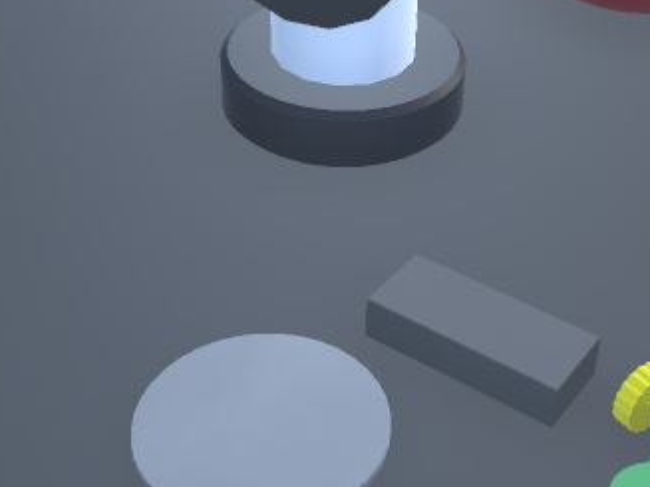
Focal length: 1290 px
Q1. What depth does the camera see the coaster seen at [261, 432] at? Reply in plain English.
A1. The depth of the coaster seen at [261, 432] is 521 mm.

Q2. Which is further into the scene, pixel [505, 346] or pixel [521, 203]? Reply in plain English.
A2. Out of pixel [505, 346] and pixel [521, 203], the one further from the camera is pixel [521, 203].

Q3. How far do you reckon the coaster seen at [261, 432] is from pixel [521, 203]? Reply in plain English.
A3. distance from the coaster seen at [261, 432] to pixel [521, 203] is roughly 199 mm

Q4. Let me know the depth of pixel [336, 138]. Reply in plain English.
A4. The distance from the camera to pixel [336, 138] is 653 mm.

Q5. How far is pixel [249, 336] from where the picture was taken? Reply in plain English.
A5. From the lens, pixel [249, 336] is about 564 mm away.

